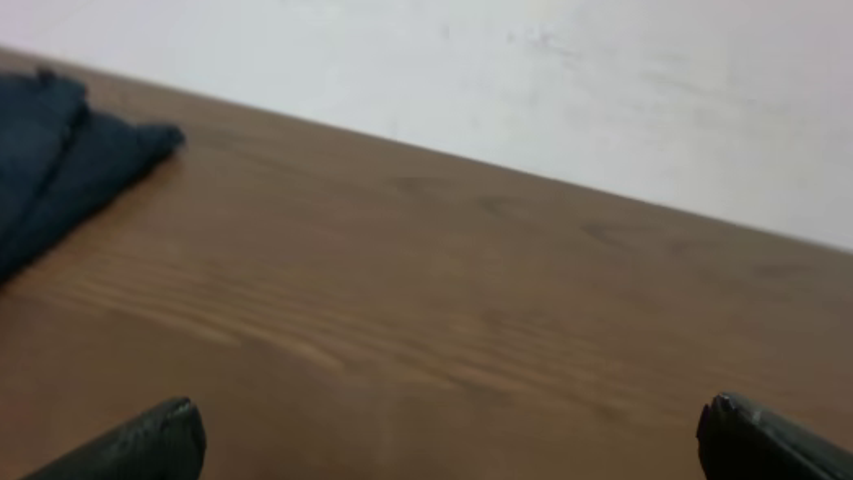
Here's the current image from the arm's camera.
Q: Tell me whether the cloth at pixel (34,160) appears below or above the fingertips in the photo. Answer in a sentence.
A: In the photo, the cloth at pixel (34,160) is above the fingertips.
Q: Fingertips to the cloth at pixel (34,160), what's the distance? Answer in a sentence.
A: I'd put it at 38.4 cm.
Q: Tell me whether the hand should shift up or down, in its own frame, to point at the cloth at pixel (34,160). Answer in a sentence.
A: You'd move down.
